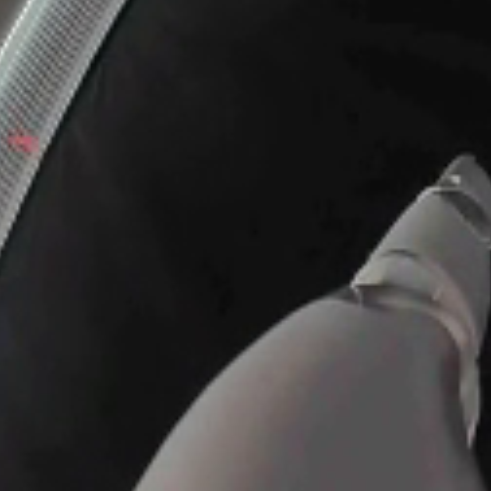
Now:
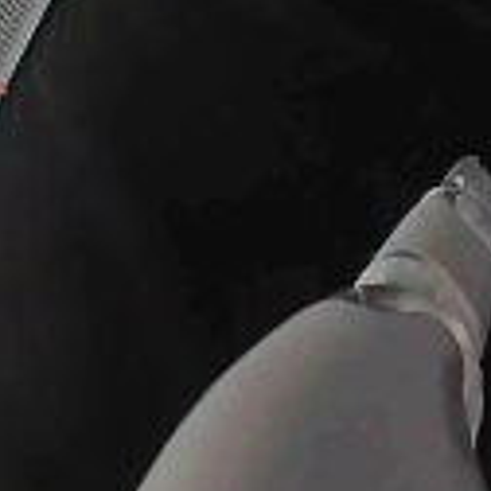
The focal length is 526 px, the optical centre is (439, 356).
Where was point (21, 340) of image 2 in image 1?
[62, 400]
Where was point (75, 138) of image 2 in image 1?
[115, 200]
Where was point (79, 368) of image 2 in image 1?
[121, 430]
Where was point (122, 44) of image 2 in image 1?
[160, 107]
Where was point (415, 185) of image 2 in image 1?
hidden
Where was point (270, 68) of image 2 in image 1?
[310, 133]
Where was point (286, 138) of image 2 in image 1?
[327, 204]
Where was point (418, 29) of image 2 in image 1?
[458, 92]
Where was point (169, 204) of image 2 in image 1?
[210, 269]
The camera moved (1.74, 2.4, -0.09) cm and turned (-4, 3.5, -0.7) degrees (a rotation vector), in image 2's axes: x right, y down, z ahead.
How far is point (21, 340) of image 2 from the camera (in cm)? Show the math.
Same point in image 1: (62, 400)
Lens distortion: too large to triangulate
Depth ≈ 79.1 cm
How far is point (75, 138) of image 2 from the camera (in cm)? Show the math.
Same point in image 1: (115, 200)
Lens distortion: too large to triangulate
Depth ≈ 85.6 cm
